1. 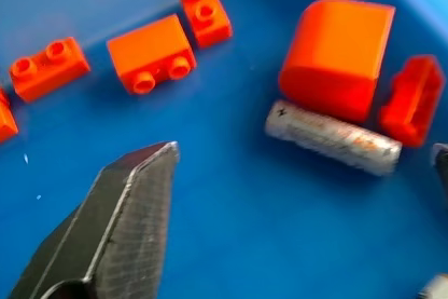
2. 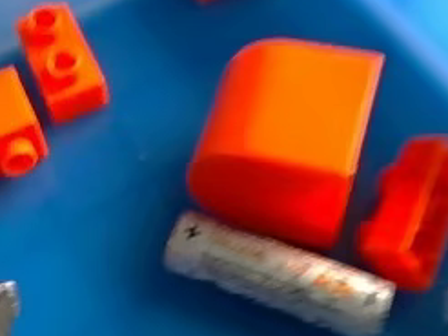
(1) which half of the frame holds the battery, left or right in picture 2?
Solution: right
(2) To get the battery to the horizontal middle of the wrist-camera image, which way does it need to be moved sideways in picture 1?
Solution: left
